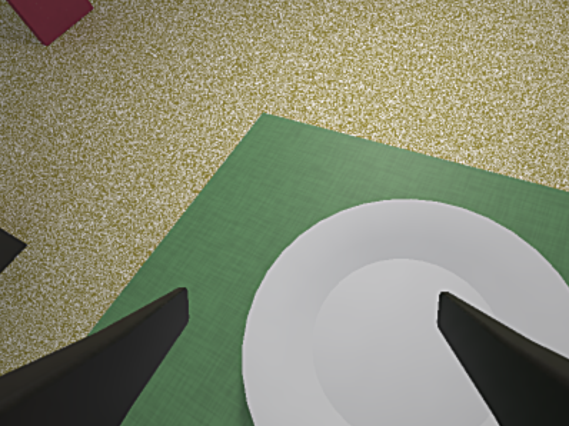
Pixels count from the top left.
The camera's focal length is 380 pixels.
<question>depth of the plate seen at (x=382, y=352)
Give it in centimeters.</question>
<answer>30.2 centimeters</answer>
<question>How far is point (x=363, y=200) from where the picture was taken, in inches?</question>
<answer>15.6 inches</answer>
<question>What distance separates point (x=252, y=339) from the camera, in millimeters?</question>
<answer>319 millimeters</answer>
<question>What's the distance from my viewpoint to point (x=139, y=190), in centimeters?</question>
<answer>152.0 centimeters</answer>
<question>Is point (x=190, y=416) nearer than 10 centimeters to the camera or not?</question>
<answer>no</answer>
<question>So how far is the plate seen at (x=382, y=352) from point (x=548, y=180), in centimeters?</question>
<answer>113.0 centimeters</answer>
